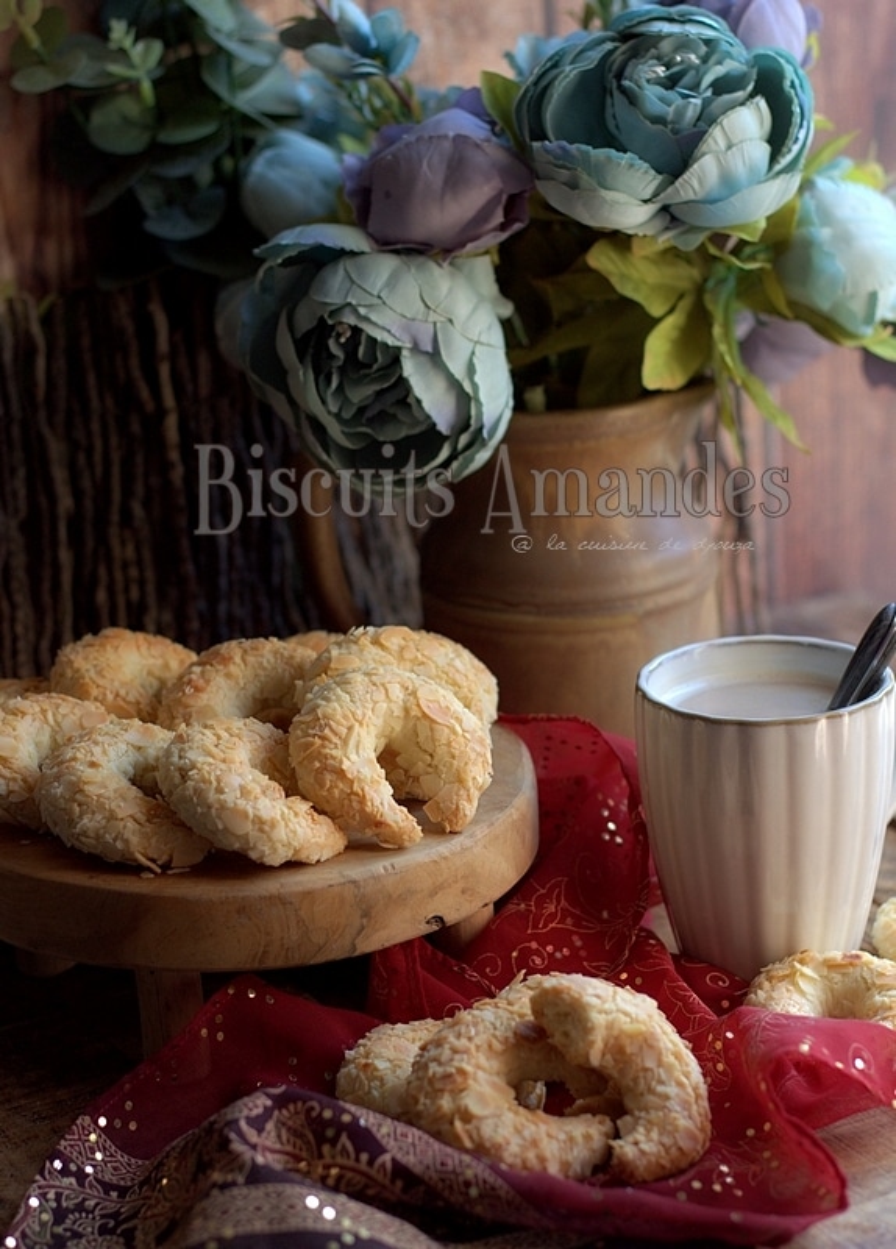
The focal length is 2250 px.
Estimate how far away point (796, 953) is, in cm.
83.1
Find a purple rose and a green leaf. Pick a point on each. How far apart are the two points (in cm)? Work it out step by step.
Purple rose: pixel (439, 186), depth ≈ 89.2 cm
Green leaf: pixel (737, 366), depth ≈ 95.5 cm
Difference across the image ≈ 14.2 cm
Depth difference = 95.5 - 89.2 = 6.3 cm
Distance = sqrt(difference across the image^2 + depth difference^2) = sqrt(14.2^2 + 6.3^2) = 15.5 cm
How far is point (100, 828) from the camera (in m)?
0.77
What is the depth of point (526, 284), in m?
0.97
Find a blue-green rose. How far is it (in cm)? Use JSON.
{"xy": [378, 356], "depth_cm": 90.2}
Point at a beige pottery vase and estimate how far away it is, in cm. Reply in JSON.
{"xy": [579, 556], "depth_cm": 97.3}
